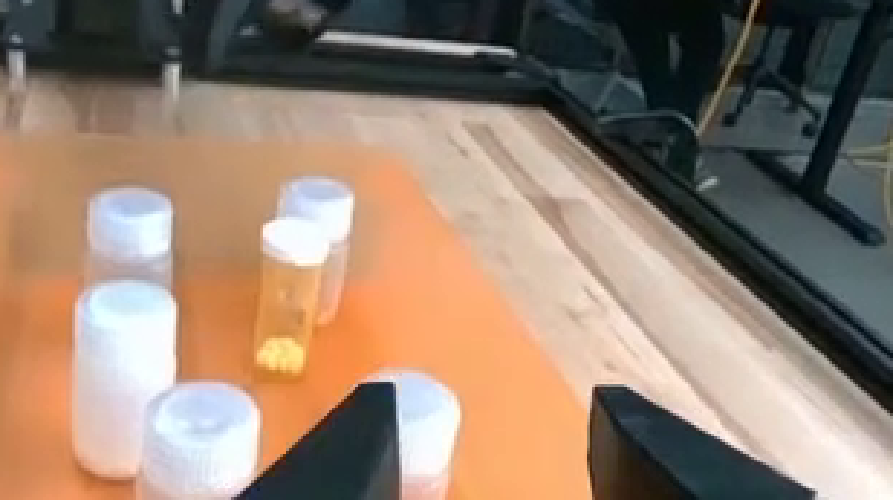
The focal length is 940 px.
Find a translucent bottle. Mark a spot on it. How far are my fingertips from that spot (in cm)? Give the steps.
Where the fingertips would meet: at (508, 419), depth ≈ 10.9 cm
Translucent bottle: at (296, 247), depth ≈ 37.5 cm
Forward = object depth - fingertip depth = 37.5 - 10.9 = 26.6 cm
Right of the fingertips ≈ -5.9 cm
Down from the fingertips ≈ -2.4 cm
Total distance = sqrt(forward^2 + right^2 + down^2) = sqrt(26.6^2 + (-5.9)^2 + (-2.4)^2) = 27.4 cm
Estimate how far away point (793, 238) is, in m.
2.845
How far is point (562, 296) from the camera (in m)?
0.503
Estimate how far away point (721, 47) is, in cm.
278.8
